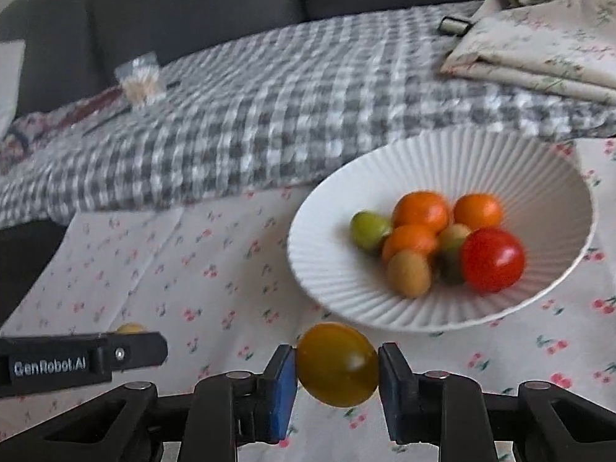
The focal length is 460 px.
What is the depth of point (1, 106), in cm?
101.9
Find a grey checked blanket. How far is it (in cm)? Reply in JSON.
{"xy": [278, 107], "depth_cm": 47.8}
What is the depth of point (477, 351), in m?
0.257
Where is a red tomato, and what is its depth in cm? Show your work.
Location: (491, 255)
Edges: (492, 227), (492, 292)
Size in the image = 292 - 227 = 65 px
Physical size: about 3.6 cm
Distance = focal length * physical size / size in the image = 460 * 3.6 / 65 = 25.5 cm
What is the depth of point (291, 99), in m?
0.482
